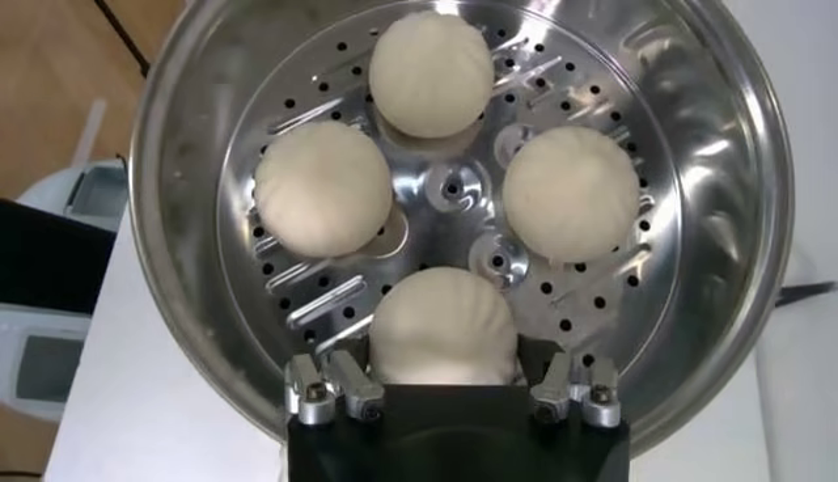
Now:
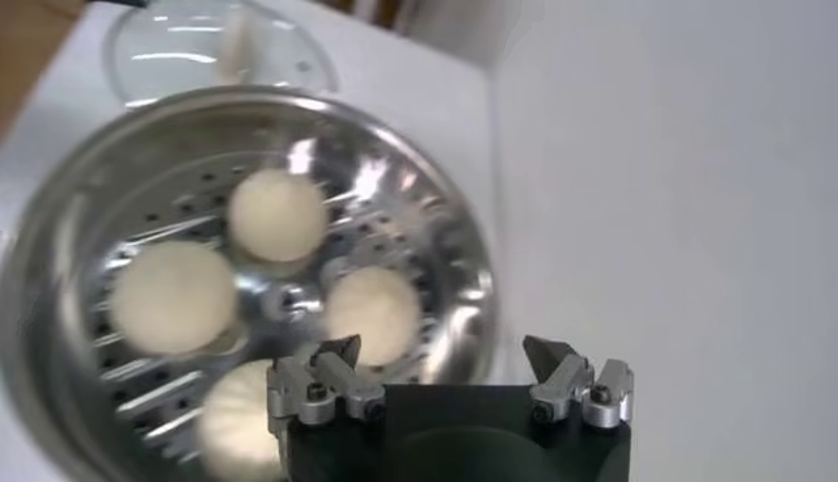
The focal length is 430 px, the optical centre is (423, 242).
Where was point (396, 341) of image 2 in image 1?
[601, 229]
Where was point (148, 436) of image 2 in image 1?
[319, 349]
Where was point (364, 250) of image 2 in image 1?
[546, 111]
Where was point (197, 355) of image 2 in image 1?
[356, 258]
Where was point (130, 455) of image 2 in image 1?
hidden
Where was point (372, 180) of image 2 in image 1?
[546, 11]
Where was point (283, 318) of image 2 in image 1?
[450, 210]
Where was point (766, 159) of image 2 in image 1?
out of view
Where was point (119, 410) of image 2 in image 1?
[288, 319]
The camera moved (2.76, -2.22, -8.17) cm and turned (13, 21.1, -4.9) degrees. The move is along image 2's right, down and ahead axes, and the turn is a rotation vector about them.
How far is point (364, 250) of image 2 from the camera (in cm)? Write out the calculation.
Match in image 1: (546, 111)
Lens distortion: small
Without the rotation = (546, 111) rotated by (-13, -21.1, 4.9) degrees = (388, 220)
Disparity in y = 220 - 250 = -30 px
Pixels from centre = 220 - 242 = -22 px
Depth = (focal length · move down - pixels from centre · move ahead) / disparity = (430 · (-2.22) - (-22) · (-8.17)) / (-30) = (-954.6 - 179.74) / (-30) = -1134.34 / (-30) = 37.8 cm
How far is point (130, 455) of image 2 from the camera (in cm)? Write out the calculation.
Match in image 1: hidden, so can't triangulate
Estimated depth ≈ 25.8 cm
